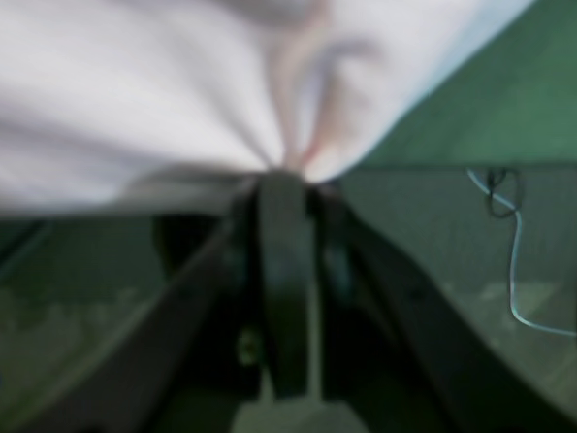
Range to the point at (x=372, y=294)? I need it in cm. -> 8.5 centimeters
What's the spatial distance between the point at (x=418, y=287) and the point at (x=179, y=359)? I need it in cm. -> 3.8 centimeters
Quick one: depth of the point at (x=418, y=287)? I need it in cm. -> 8.4 centimeters
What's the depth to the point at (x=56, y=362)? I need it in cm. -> 95.8 centimeters
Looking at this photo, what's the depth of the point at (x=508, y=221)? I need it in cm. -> 84.6 centimeters
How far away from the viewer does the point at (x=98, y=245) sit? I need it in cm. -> 88.5 centimeters
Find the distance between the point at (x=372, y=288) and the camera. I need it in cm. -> 8.6 centimeters
